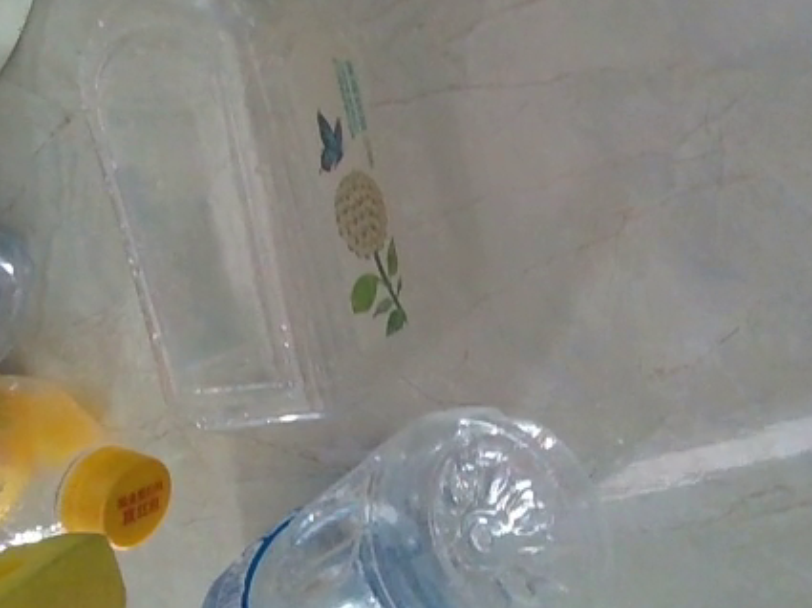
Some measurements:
Q1. Determine the left-right offset of the yellow cap seen at (x=117, y=492) from the fingertips. I need it in inches.
A1. 4.5 to the left

